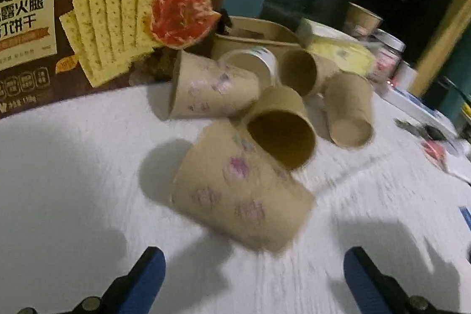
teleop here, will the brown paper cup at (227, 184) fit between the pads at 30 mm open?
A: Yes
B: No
B: No
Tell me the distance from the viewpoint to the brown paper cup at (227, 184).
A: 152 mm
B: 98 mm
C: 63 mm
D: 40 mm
A: 152 mm
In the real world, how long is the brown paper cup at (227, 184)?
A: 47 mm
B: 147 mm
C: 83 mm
C: 83 mm
